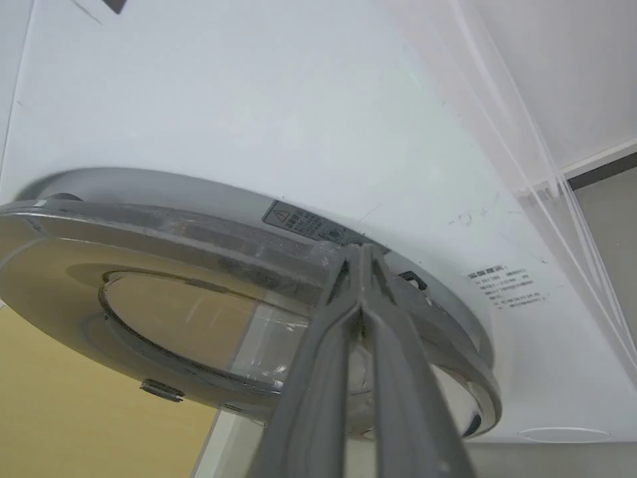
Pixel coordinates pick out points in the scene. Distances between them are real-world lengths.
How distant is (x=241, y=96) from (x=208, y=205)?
7.1cm

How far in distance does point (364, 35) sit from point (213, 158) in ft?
0.30

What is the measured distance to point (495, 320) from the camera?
0.687 ft

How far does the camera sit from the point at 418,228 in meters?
0.16

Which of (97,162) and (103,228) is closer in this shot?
(103,228)

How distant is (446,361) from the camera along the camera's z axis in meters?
0.17

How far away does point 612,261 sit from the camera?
549 mm

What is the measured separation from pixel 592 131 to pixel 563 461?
23.24 inches

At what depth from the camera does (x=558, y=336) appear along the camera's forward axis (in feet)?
0.69

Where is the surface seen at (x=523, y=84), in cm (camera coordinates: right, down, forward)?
(37.3, -28.2, 54.8)

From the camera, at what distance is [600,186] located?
2.109ft

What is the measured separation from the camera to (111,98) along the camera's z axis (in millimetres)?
150

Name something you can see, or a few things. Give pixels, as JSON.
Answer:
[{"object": "door", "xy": [151, 265]}]

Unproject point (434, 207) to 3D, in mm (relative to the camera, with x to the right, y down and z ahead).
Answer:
(54, -15, 148)

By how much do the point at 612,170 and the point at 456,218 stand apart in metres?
0.75

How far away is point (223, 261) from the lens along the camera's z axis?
14.2 cm

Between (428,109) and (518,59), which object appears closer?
(428,109)

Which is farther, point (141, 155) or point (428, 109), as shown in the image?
point (141, 155)
